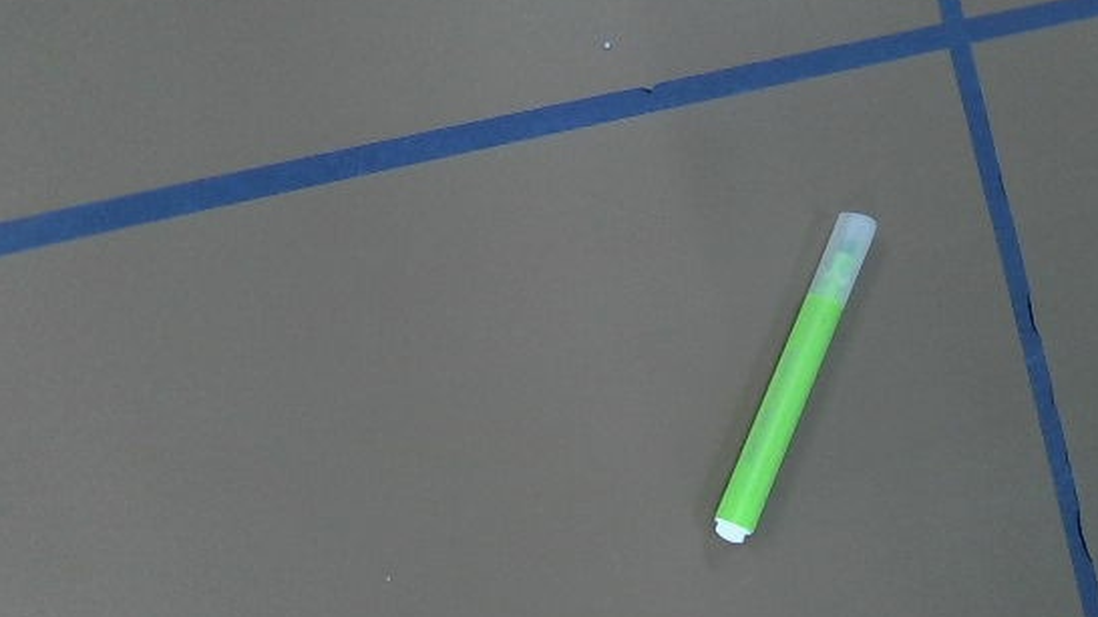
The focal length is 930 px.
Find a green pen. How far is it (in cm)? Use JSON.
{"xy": [781, 410], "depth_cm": 34.9}
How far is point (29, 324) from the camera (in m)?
0.30
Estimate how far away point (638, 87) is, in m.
0.34
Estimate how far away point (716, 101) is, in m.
0.35
